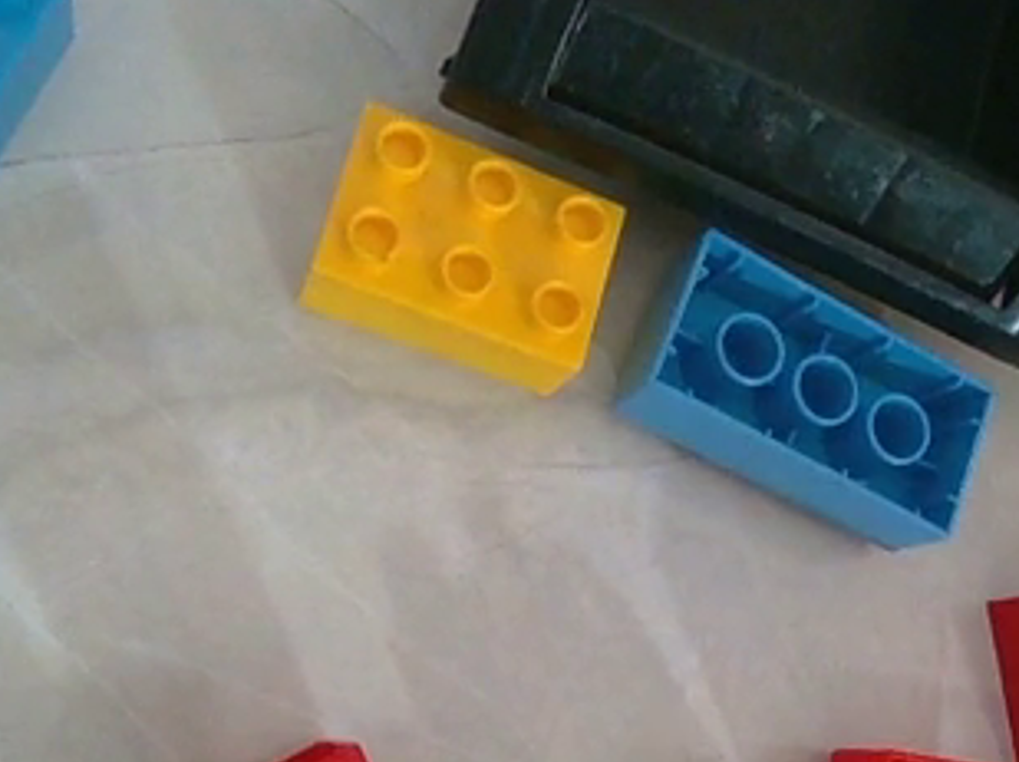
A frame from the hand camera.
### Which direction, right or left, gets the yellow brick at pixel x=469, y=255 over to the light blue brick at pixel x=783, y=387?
Right

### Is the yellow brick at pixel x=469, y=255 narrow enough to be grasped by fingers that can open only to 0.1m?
Yep

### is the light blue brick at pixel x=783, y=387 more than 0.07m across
Nope

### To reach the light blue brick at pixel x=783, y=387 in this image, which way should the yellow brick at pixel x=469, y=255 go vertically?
Down

